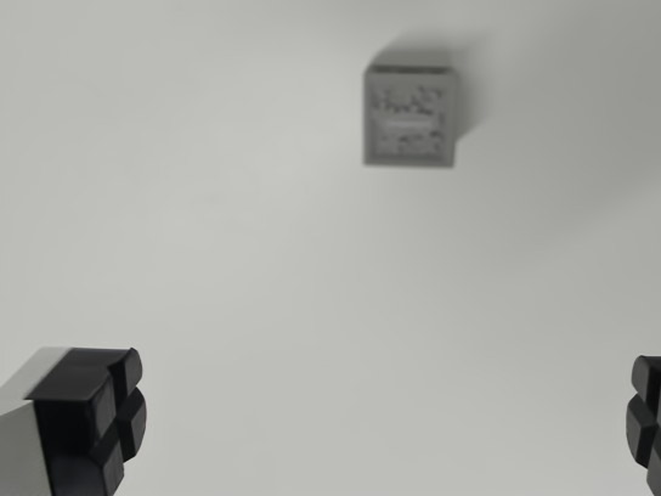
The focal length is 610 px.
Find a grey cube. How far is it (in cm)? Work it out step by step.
Pixel: (408, 100)
Edge pixels: (365, 114), (454, 117)
Size in pixels = sqrt((454 - 365)^2 + (117 - 114)^2) = 89 px
Actual size: about 5.1 cm
Distance = focal length * actual size / size in pixels = 610 * 5.1 / 89 = 35.0 cm
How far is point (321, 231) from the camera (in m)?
0.43
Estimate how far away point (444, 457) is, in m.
0.49
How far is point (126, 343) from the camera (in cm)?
46.1
